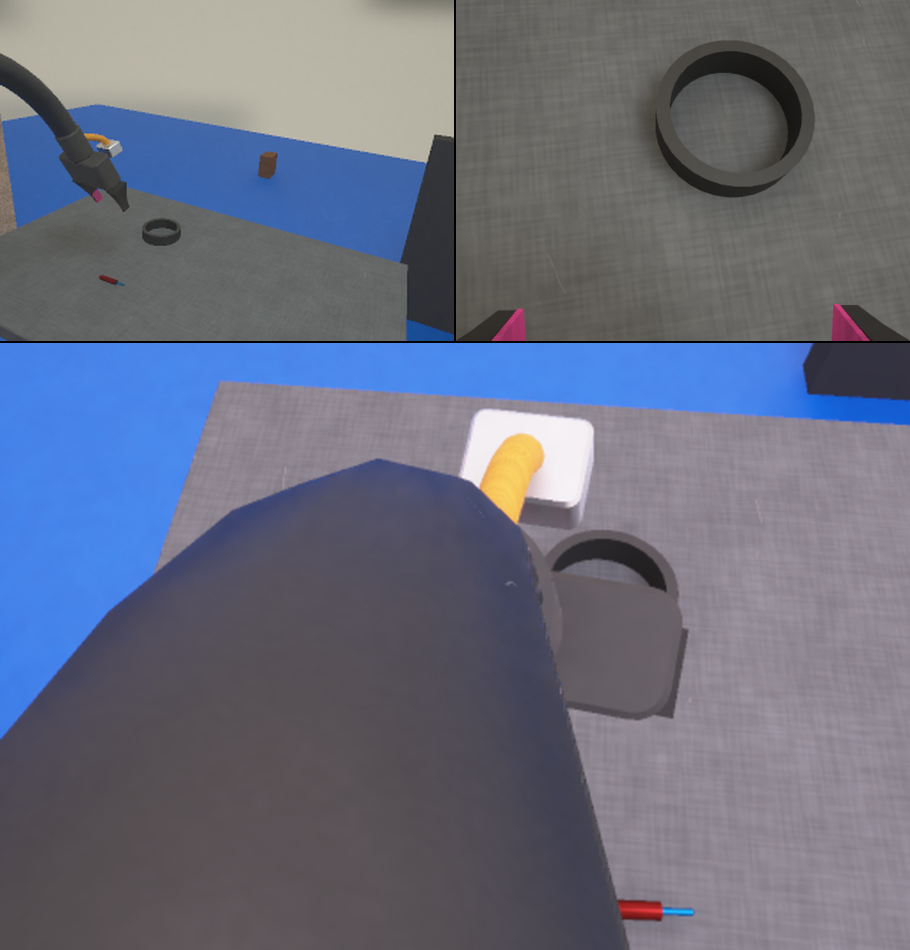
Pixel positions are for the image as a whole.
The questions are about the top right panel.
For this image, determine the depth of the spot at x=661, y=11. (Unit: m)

I'd estimate 0.264 m.

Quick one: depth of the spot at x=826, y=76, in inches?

I'd say 10.2 in.

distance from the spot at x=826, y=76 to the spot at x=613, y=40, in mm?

I get 144 mm.

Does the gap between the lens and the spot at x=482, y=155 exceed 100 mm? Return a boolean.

true

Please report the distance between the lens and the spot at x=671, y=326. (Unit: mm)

It's about 205 mm away.

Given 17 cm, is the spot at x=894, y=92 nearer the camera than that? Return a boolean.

false

